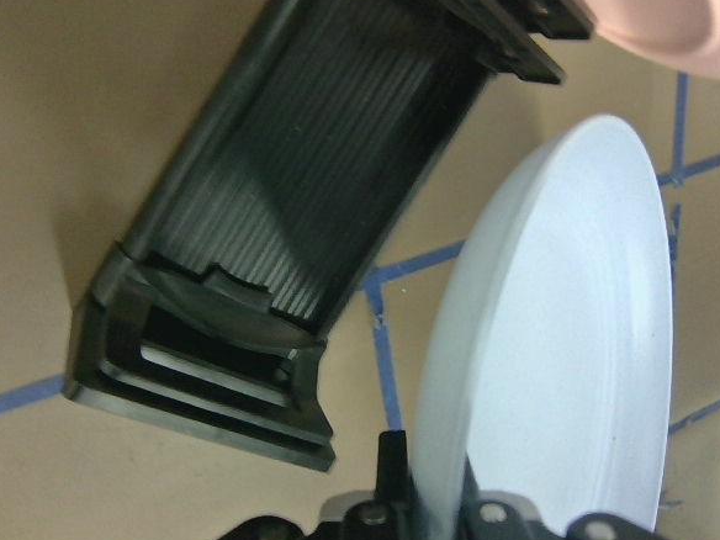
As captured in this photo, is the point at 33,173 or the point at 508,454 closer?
the point at 508,454

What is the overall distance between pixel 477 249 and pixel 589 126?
0.062 meters

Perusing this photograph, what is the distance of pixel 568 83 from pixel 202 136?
21.7 centimetres

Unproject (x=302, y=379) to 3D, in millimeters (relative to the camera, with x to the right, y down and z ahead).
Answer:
(-28, 53, 281)

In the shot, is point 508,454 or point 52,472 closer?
point 508,454

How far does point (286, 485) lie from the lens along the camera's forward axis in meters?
0.348

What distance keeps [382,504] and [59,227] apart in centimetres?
20.2

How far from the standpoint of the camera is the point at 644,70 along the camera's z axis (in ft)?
1.168

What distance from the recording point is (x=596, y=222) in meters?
0.208

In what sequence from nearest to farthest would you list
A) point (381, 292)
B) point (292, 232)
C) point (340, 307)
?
point (292, 232), point (340, 307), point (381, 292)

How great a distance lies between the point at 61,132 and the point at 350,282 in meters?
0.151

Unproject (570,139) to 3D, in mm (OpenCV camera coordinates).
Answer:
(62, -38, 166)

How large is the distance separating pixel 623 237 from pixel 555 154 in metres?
0.080

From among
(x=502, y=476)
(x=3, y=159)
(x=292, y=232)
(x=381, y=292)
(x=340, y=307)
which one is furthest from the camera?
(x=381, y=292)

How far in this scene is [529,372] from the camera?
0.212 meters

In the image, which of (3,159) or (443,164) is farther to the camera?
(443,164)

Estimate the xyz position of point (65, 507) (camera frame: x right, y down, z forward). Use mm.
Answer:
(-150, 121, 295)

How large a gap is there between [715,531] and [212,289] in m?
0.613

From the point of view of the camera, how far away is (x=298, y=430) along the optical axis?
251 millimetres

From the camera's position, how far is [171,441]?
1.009 feet

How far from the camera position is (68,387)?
20.4cm

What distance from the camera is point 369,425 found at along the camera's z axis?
14.17 inches

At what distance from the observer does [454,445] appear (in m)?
0.119
